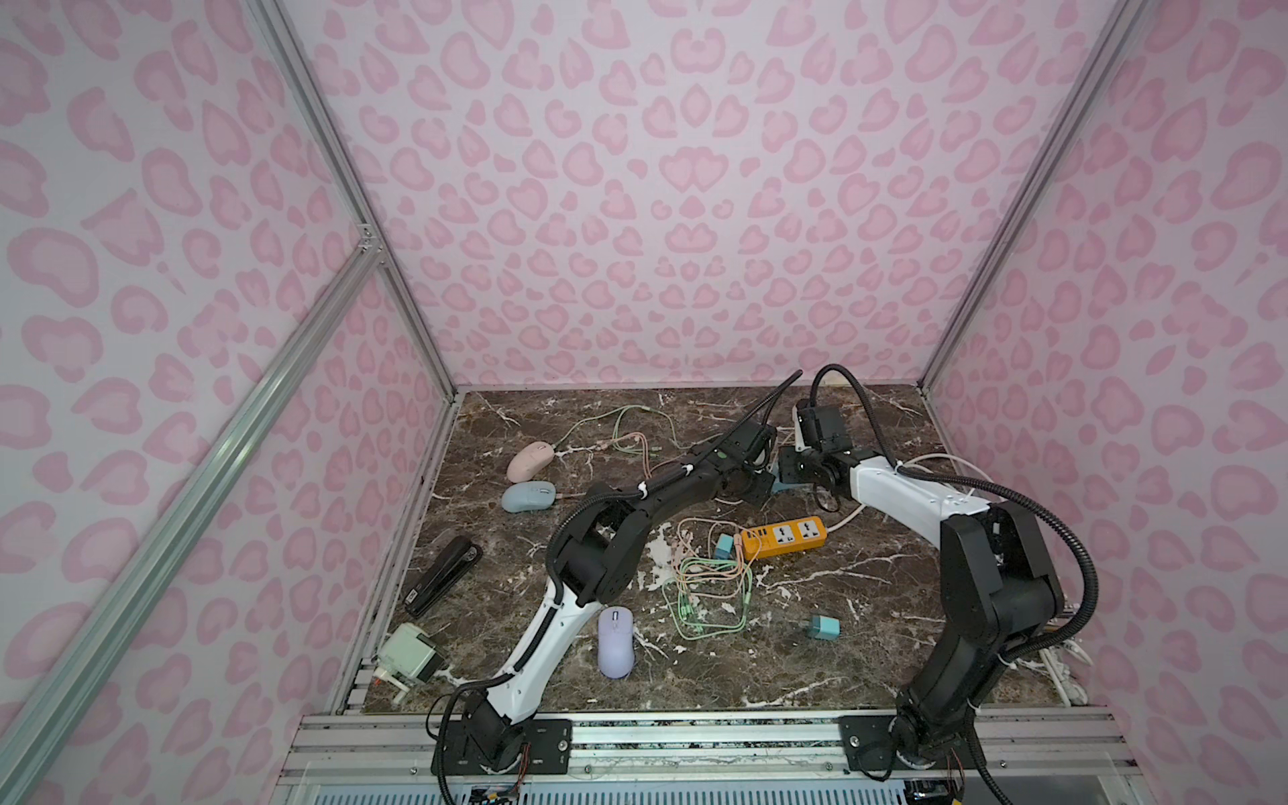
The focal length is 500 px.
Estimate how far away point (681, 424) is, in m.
1.16
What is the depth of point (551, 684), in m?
0.81
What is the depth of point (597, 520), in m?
0.62
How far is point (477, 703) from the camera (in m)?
0.66
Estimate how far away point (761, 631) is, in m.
0.86
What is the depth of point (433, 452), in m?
1.18
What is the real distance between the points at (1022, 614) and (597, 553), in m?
0.45
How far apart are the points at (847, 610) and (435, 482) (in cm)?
86.0
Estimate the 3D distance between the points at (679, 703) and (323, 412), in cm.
76.0
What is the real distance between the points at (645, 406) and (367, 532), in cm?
63.1
